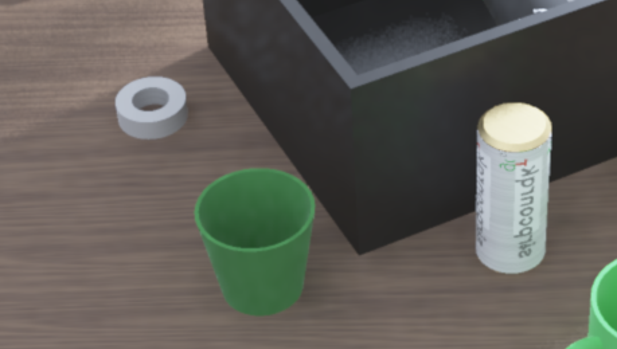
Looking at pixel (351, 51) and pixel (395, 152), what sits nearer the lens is pixel (395, 152).
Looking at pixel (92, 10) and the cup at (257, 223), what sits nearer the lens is the cup at (257, 223).
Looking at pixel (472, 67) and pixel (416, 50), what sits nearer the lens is pixel (472, 67).
